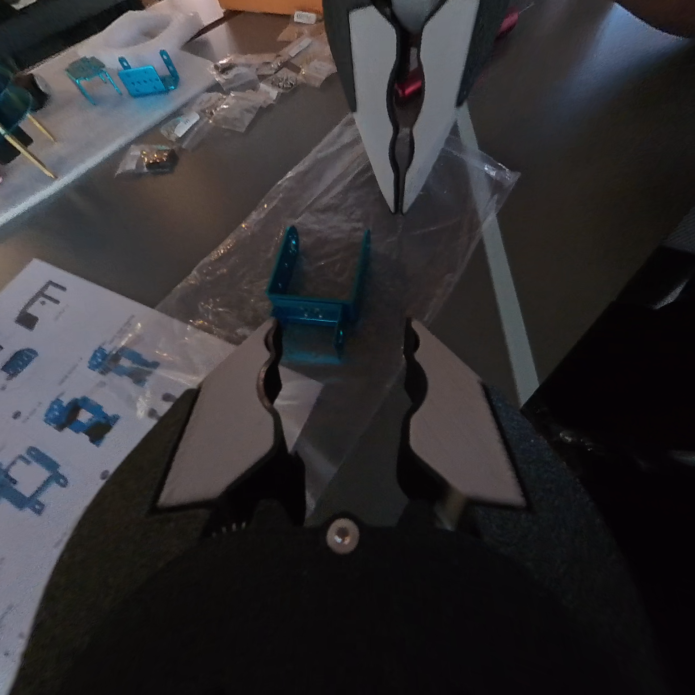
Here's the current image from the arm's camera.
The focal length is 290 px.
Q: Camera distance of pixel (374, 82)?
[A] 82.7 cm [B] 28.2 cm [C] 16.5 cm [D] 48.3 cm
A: [C]
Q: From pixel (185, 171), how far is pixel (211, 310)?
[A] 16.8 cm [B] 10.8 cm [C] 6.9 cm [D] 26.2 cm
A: [A]
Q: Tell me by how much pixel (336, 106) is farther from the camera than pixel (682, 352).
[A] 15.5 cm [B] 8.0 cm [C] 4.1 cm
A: [A]
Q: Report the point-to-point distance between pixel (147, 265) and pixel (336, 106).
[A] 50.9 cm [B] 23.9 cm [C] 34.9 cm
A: [B]
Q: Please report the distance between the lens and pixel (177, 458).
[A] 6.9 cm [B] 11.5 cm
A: [A]
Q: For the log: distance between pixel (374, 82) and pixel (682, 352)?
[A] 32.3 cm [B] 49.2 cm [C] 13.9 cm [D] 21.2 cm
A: [D]
